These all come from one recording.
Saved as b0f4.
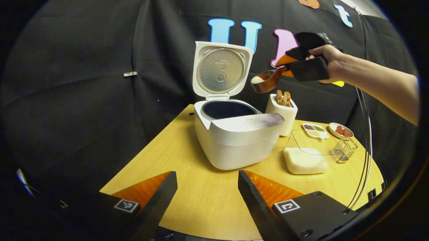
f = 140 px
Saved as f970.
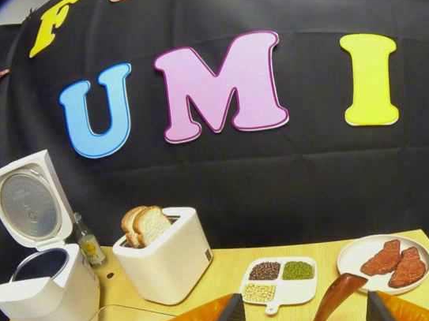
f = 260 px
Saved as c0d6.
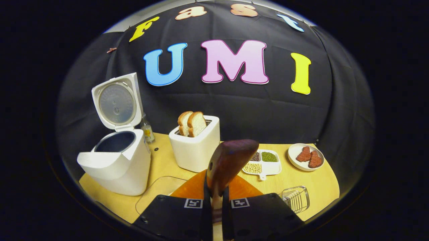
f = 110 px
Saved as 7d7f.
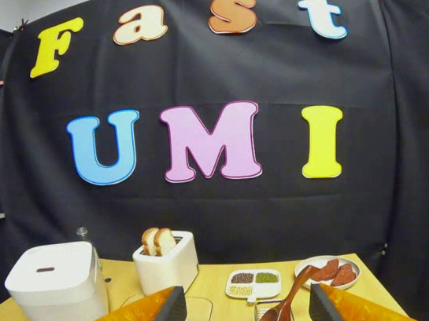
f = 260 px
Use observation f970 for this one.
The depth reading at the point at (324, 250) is 53.2 centimetres.
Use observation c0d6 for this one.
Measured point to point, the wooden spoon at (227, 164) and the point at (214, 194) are 5.1 centimetres apart.
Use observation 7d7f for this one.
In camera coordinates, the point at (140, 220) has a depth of 93.7 centimetres.
